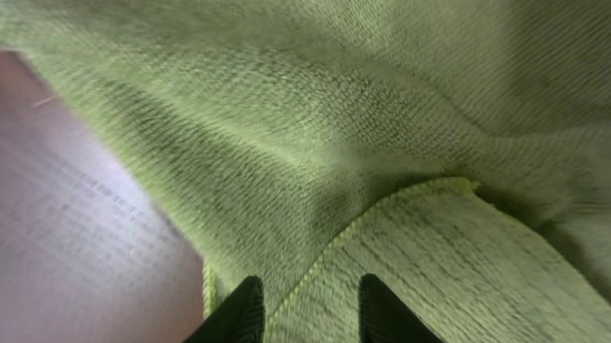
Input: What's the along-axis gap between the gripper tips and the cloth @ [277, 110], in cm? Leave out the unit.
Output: 3.5
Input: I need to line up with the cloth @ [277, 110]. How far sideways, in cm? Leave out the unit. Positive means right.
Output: -1.0
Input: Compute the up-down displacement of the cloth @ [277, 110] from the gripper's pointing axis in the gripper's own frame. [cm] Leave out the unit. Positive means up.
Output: 4.7
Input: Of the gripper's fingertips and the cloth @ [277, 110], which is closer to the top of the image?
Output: the cloth @ [277, 110]
